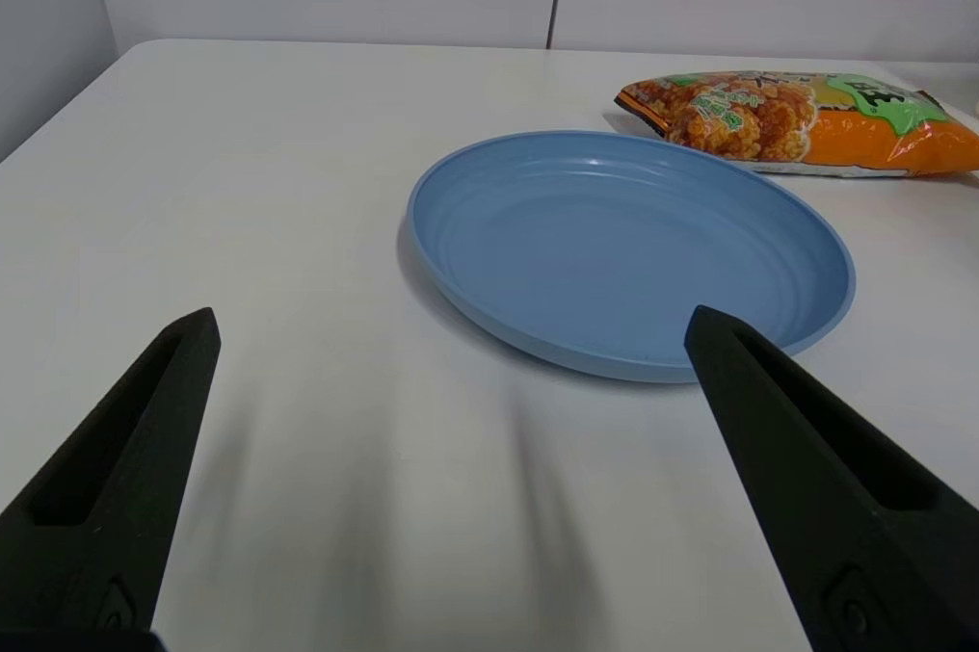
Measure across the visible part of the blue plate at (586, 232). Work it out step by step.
Real size ≈ 18.6 cm
Edge pixels: (409, 226), (854, 290)
Size in pixels = √((854 − 409)² + (290 − 226)²) = 450 px
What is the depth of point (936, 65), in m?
0.554
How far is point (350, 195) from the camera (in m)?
0.348
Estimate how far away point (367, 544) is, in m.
0.187
